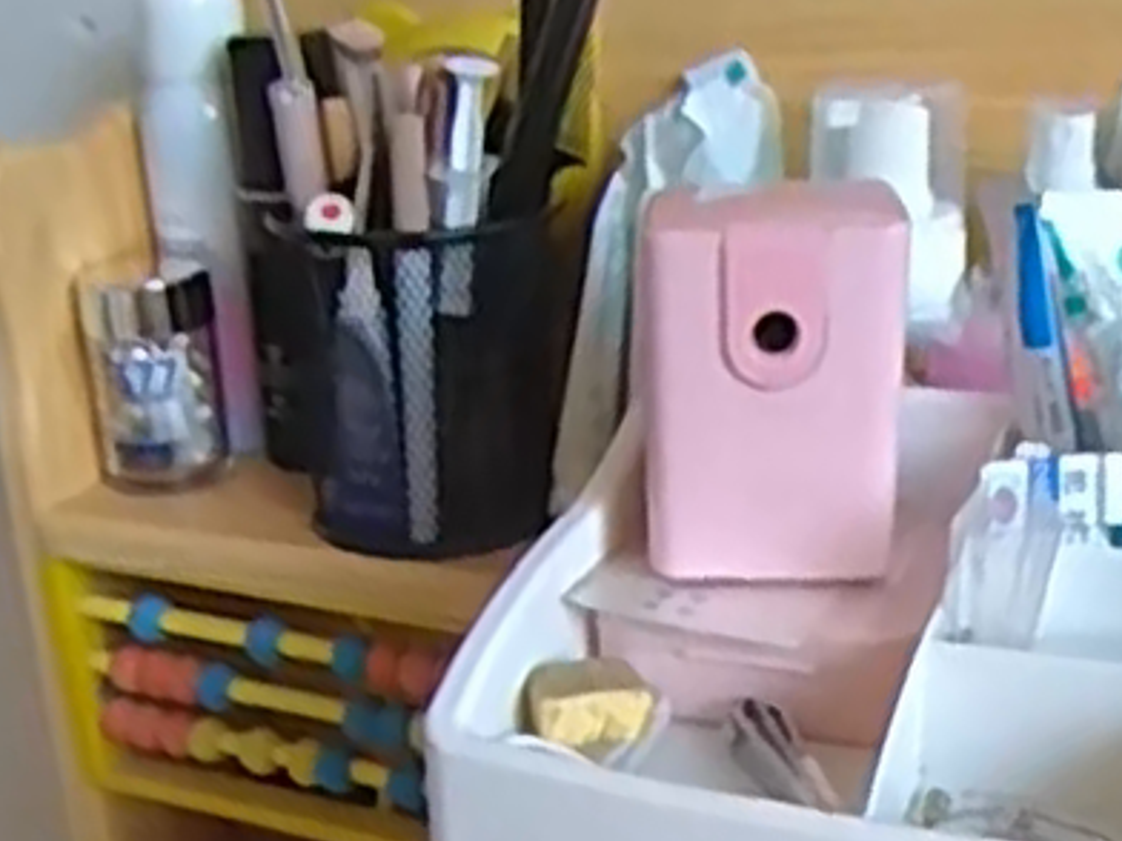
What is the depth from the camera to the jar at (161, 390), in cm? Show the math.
Edge pixels: (138, 267), (161, 490)
True size across the line of sight ≈ 7.8 cm
Apparent size = √((161 - 138)² + (490 - 267)²) = 224 px
Focal length ≈ 1750 px
Distance = focal length × true size / apparent size = 1750 × 7.8 / 224 = 60.9 cm
